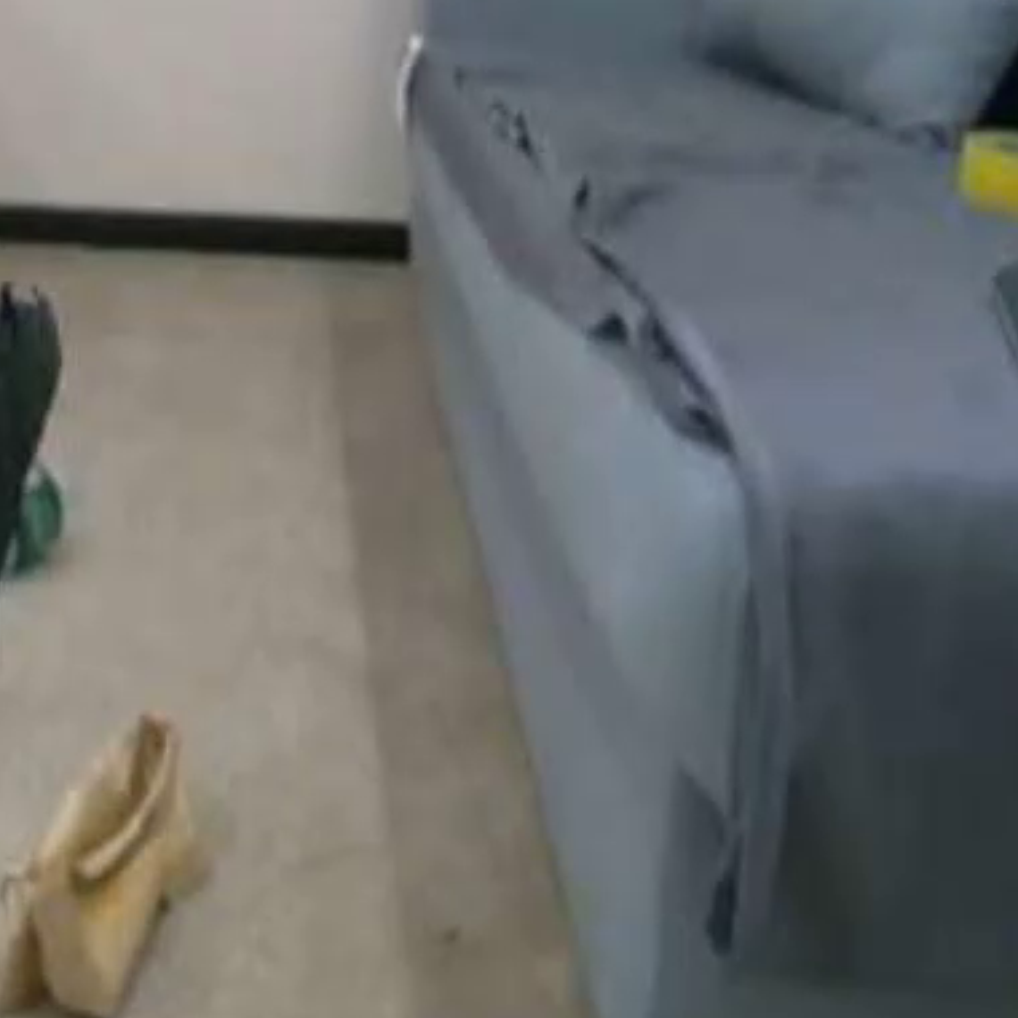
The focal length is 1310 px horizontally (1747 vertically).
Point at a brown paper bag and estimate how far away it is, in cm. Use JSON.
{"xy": [116, 858], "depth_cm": 77.1}
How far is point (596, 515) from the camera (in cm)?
67.9
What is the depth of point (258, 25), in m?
1.967
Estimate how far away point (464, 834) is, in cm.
89.4
